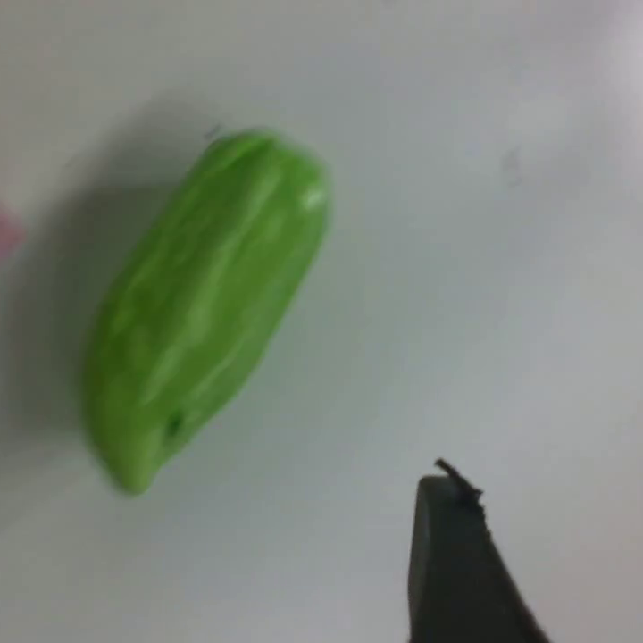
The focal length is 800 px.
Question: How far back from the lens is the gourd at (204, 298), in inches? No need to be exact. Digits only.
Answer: 9

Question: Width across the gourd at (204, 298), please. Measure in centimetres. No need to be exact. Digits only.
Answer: 5

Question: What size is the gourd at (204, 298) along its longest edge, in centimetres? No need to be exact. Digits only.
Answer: 11

